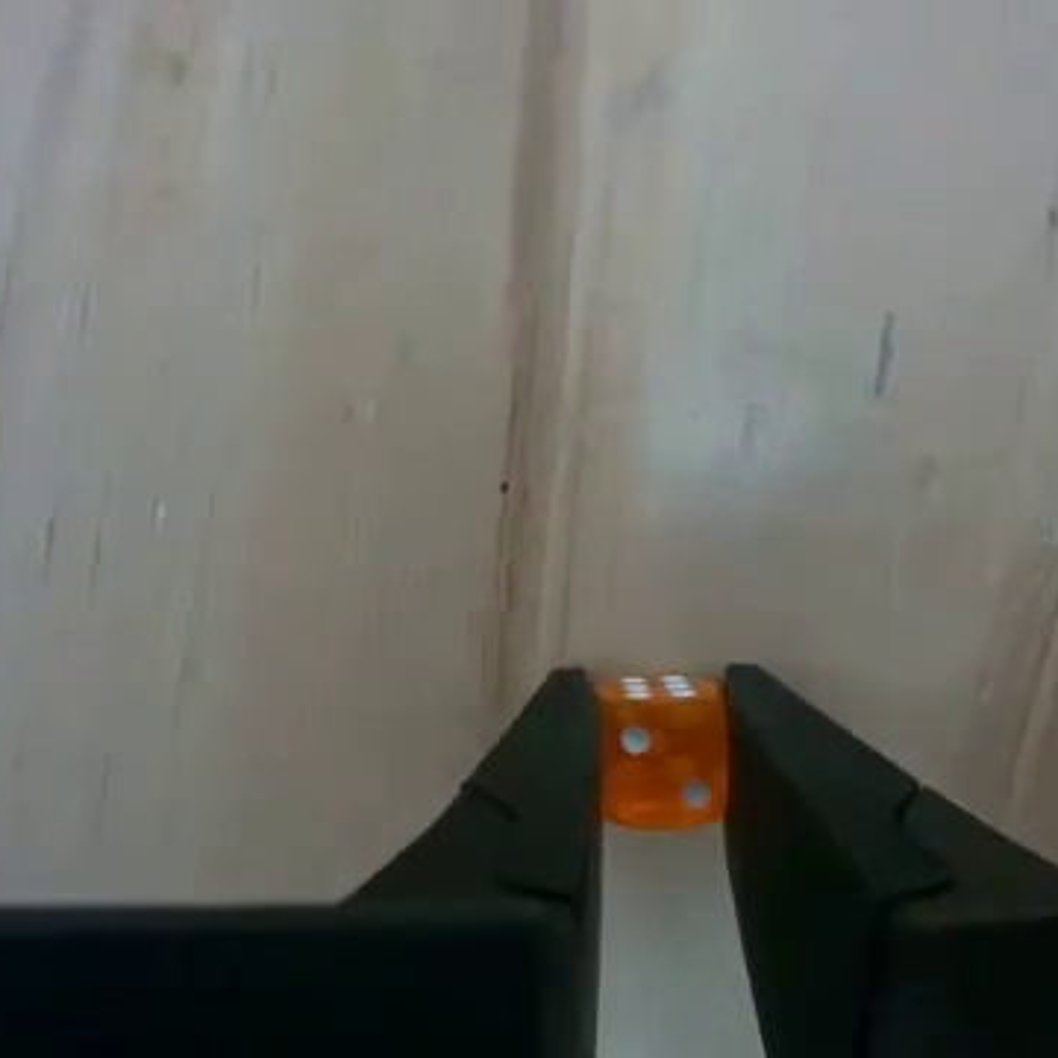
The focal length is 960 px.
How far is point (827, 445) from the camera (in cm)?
10.4
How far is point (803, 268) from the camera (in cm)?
10.2
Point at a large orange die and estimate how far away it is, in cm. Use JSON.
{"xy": [665, 709], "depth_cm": 9.8}
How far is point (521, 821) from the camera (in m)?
0.068
